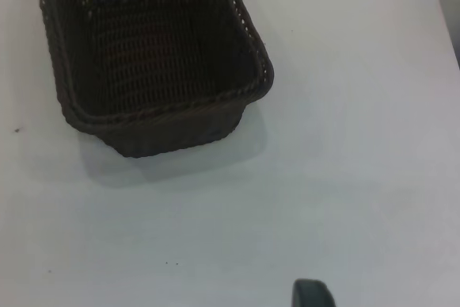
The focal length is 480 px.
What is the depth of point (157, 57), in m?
0.587
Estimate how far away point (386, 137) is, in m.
0.543
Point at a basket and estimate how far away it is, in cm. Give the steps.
Location: (166, 135)
Edges: (55, 78), (273, 78)
Apparent size = 273 - 55 = 218 px
Actual size ≈ 19.9 cm
Depth = focal length × actual size / apparent size = 480 × 19.9 / 218 = 43.8 cm
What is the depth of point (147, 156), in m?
0.520
